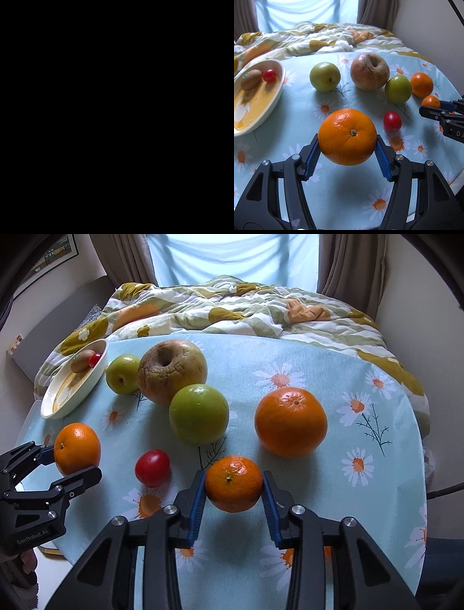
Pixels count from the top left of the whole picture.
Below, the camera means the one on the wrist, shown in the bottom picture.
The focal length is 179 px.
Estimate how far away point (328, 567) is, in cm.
10.0
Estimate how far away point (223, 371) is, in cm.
21.2
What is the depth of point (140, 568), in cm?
10.9
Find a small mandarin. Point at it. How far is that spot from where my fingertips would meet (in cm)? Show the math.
Where the fingertips would meet: pixel (234, 480), depth ≈ 12.9 cm
Small mandarin: pixel (234, 483), depth ≈ 9.6 cm
Forward = object depth − fingertip depth = 9.6 − 12.9 = -3.3 cm
Right of the fingertips ≈ 0.0 cm
Down from the fingertips ≈ -0.8 cm
Straight-line distance = √(forward² + right² + down²) = √((-3.3)² + 0.0² + (-0.8)²) = 3.4 cm
